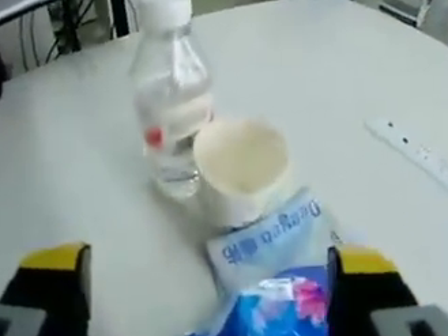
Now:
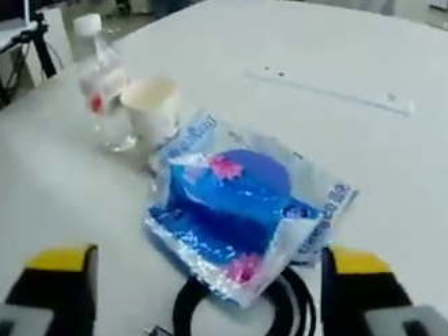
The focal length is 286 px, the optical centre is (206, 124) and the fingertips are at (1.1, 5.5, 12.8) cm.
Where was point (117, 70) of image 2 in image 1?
[198, 98]
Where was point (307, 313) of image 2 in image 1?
out of view
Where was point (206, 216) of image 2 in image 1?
out of view
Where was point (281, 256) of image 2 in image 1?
out of view
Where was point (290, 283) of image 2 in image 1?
out of view
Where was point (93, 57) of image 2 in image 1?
[166, 63]
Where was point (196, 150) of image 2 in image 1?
[281, 247]
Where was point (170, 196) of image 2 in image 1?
[225, 328]
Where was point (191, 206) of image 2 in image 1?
out of view
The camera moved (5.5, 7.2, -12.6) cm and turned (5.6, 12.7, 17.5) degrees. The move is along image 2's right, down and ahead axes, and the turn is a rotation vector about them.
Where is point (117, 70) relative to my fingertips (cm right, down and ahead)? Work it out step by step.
In image 1: (198, 98)
Lens distortion: small
Corrected for the turn = (198, 98) rotated by (-5.6, -12.7, -17.5) degrees = (131, 139)
Shift in y = 139 - 70 = 69 px
Pixels from centre = 139 - 124 = 15 px
Depth = (focal length × move down - pixels from centre × move ahead) / shift = (286 × 7.2 - 15 × (-12.6)) / 69 = (2059.2 - (-189)) / 69 = 2248.2 / 69 = 32.6 cm
Right of the camera ≈ -10.5 cm
Down from the camera ≈ -6.5 cm
Offset = (right, down, depth) - fingertips = (-10.5, -6.5, 32.6) - (1.1, 5.5, 12.8) = (-11.6, -12.0, 19.8) cm
Between the fingers? no
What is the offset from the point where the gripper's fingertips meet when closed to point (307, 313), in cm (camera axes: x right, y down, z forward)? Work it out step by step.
In image 1: out of view, so can't triangulate
Estimated depth ≈ 17.5 cm
Right of the camera ≈ 7.8 cm
Down from the camera ≈ 14.6 cm
Offset = (right, down, depth) - fingertips = (7.8, 14.6, 17.5) - (1.1, 5.5, 12.8) = (6.7, 9.1, 4.7) cm
Between the fingers? no
